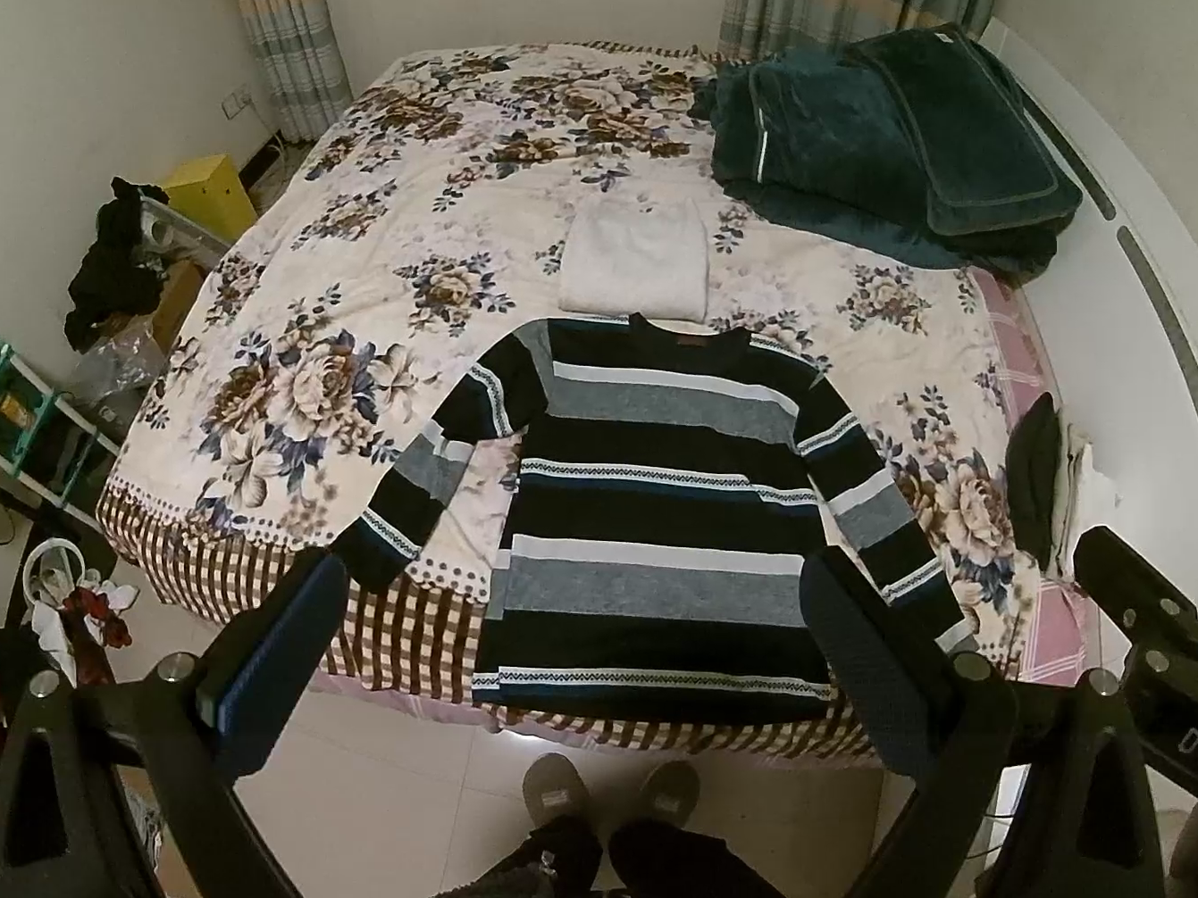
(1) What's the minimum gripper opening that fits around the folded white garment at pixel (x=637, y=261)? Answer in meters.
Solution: approx. 0.196 meters
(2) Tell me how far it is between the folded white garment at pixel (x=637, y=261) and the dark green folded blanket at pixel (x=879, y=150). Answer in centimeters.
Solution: approx. 46.0 centimeters
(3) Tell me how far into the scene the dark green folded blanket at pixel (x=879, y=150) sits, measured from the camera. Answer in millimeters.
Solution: approx. 719 millimeters
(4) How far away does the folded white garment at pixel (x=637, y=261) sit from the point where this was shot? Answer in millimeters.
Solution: approx. 713 millimeters
